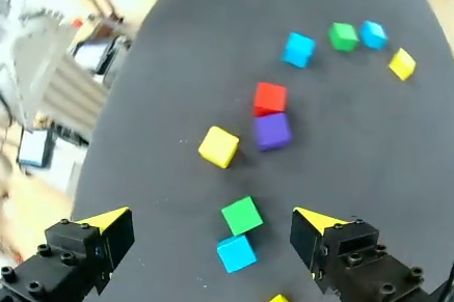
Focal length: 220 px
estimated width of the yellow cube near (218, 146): 3 cm
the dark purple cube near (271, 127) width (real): 4 cm
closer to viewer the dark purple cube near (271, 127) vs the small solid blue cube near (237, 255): the small solid blue cube
